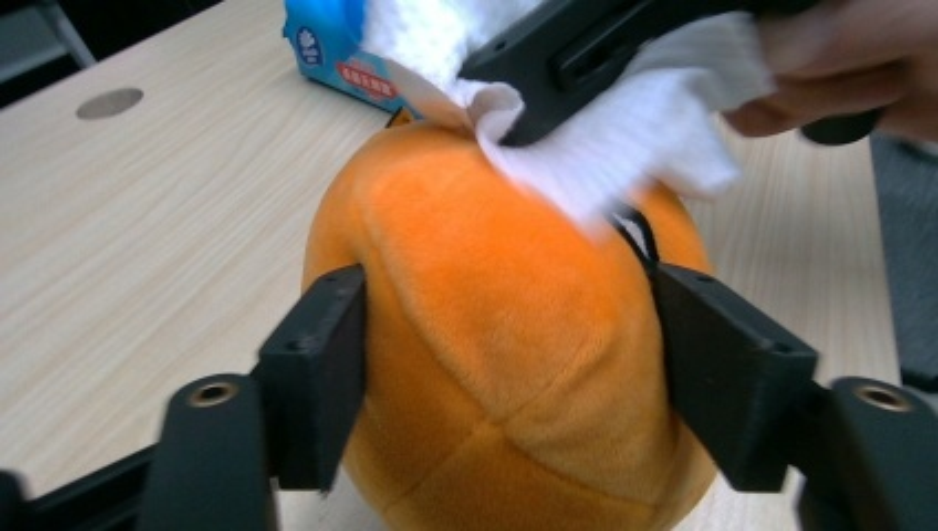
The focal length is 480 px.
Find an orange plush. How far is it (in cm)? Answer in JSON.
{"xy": [518, 434], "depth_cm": 7.4}
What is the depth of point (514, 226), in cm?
9.7
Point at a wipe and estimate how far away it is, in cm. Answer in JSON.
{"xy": [640, 138], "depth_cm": 10.3}
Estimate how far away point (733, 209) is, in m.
0.240
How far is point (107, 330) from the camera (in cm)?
22.0
